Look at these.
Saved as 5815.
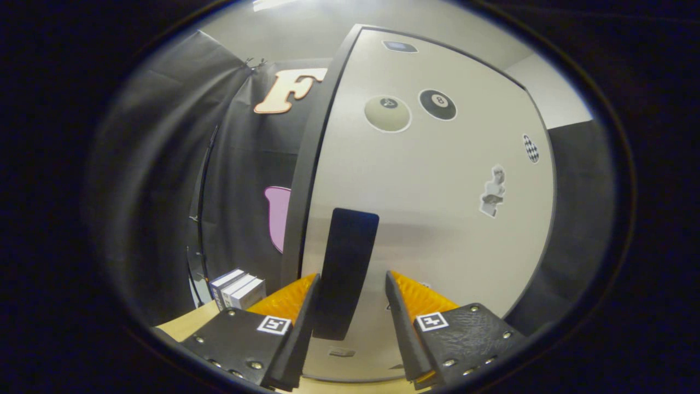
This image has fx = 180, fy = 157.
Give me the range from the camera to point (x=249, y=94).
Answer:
54.2 cm
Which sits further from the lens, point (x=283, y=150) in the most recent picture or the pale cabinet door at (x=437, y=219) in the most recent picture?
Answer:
Point (x=283, y=150) in the most recent picture
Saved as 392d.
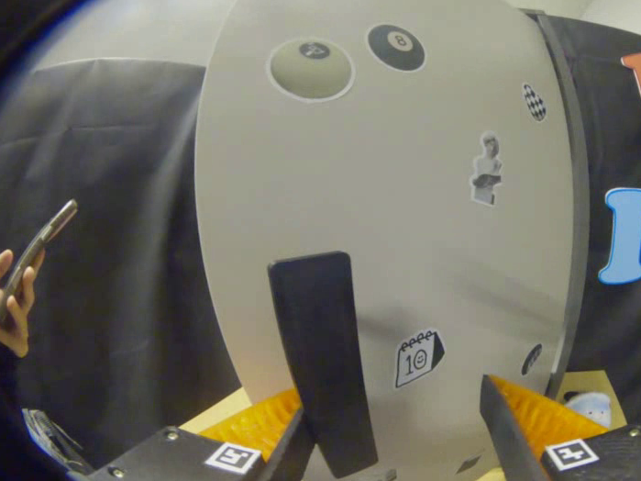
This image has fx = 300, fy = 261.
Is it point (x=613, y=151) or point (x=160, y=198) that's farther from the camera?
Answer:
Point (x=160, y=198)
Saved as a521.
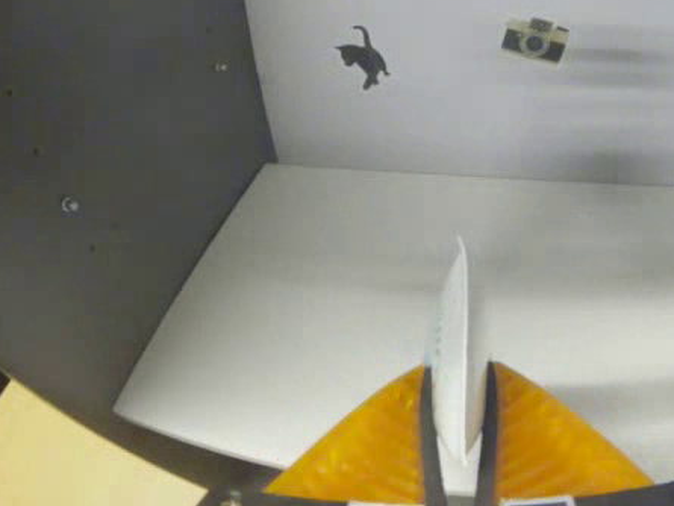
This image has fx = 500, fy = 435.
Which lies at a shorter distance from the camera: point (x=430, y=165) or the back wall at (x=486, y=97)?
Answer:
The back wall at (x=486, y=97)
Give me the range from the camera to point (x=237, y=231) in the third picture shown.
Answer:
33.7 cm
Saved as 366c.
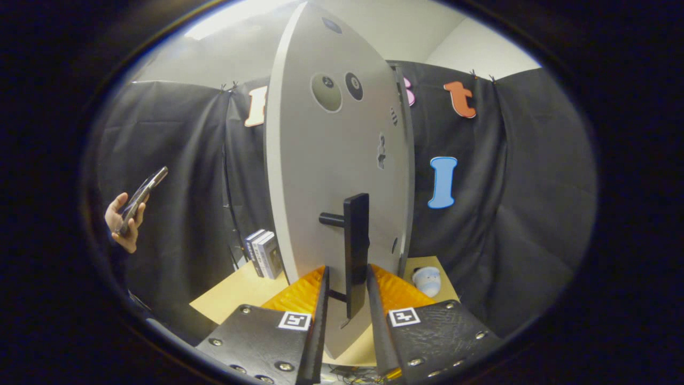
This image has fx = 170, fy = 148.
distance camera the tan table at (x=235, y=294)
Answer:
56.2 cm
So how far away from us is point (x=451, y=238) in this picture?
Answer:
77.5 cm
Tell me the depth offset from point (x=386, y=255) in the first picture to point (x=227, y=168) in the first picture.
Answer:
43.1 cm
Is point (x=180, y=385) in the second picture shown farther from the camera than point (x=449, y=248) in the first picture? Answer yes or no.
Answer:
Yes
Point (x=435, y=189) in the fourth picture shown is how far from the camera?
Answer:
74.4 cm
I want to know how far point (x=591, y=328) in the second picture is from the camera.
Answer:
50.8 cm
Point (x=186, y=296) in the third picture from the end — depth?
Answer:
86.9 cm
